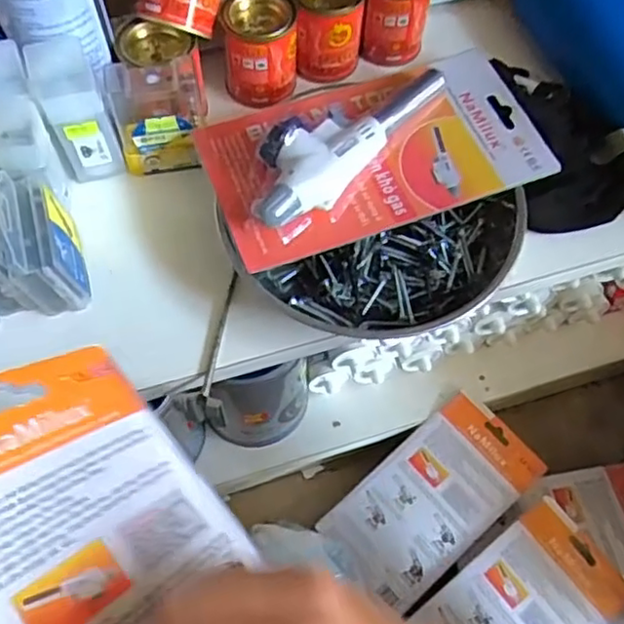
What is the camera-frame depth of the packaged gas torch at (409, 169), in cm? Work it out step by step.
Edge pixels: (216, 202), (518, 101)
Real size across the line of sight ≈ 21.3 cm
Apparent size = sqrt((518 - 216)^2 + (202 - 101)^2) = 318 px
Focal length ≈ 650 px
Distance from the camera = focal length * real size / apparent size = 650 * 21.3 / 318 = 43.5 cm
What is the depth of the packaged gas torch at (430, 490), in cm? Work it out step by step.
Edge pixels: (349, 577), (504, 422)
Real size across the line of sight ≈ 22.7 cm
Apparent size = sqrt((504 - 349)^2 + (577 - 422)^2) = 219 px
Distance from the camera = focal length * real size / apparent size = 650 * 22.7 / 219 = 67.4 cm
